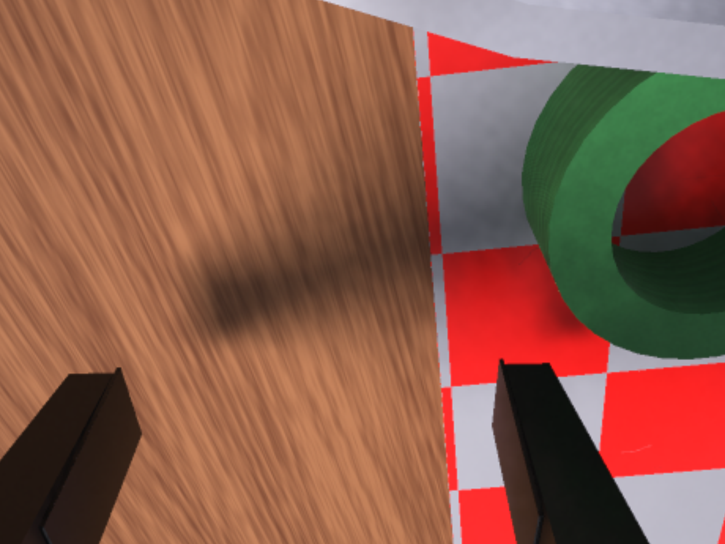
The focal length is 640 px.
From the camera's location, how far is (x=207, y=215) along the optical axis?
0.367 feet

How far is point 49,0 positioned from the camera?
9.4cm

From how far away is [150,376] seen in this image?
0.429 feet

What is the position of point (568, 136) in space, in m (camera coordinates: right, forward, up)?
(0.028, 0.087, 0.018)

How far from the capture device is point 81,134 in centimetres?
10.5

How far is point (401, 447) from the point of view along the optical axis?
14.1 cm

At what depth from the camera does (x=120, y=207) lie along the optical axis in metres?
0.111

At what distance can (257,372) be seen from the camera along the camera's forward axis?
0.427 feet

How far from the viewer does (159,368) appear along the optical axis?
0.425 ft

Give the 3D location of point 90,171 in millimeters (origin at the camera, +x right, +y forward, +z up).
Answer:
(-45, 108, 17)

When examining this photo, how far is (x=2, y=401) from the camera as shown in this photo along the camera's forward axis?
0.135 metres

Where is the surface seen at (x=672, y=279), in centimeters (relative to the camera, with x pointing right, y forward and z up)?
(5.1, 10.4, -0.1)
